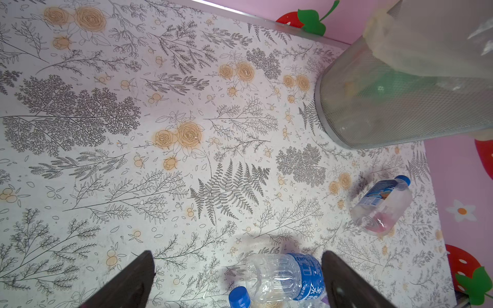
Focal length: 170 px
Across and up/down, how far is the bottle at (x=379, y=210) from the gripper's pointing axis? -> 288 mm to the right, 161 mm down
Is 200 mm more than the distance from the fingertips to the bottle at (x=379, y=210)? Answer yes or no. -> no
